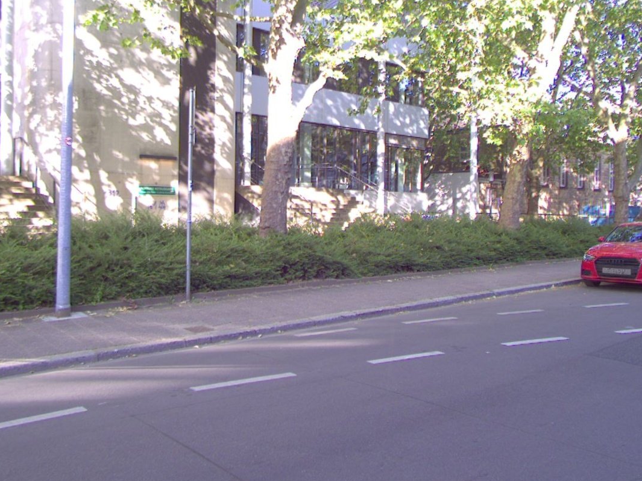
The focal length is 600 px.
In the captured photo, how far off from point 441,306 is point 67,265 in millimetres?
6043

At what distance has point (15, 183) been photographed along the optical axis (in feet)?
50.0

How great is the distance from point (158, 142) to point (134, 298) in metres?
9.97

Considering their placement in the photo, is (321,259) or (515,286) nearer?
(321,259)

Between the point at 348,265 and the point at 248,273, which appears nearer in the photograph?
the point at 248,273

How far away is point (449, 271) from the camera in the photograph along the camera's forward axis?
1429 centimetres

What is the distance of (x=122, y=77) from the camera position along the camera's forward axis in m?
16.7

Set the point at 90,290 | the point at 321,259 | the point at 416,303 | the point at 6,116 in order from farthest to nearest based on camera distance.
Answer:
the point at 6,116 → the point at 321,259 → the point at 416,303 → the point at 90,290

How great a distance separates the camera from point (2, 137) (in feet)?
50.5

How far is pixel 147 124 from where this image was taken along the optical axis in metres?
17.3

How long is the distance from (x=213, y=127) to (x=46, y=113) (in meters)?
5.18

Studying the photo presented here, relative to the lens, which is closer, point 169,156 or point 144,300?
point 144,300

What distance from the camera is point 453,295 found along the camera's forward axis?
11007mm

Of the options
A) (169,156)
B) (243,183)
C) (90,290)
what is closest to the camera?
(90,290)

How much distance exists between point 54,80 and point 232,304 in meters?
10.4

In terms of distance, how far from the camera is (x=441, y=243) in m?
14.7

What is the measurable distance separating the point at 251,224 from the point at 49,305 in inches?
199

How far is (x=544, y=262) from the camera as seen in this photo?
1704 cm

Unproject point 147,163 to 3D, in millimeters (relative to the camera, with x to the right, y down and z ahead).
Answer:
(-5194, -2212, 17423)

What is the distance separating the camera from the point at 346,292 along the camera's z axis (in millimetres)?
10610

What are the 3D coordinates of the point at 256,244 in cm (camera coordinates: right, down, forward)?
(-119, 7, 1085)

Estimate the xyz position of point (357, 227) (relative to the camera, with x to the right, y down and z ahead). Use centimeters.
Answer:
(84, -30, 1422)

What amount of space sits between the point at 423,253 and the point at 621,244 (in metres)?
4.06
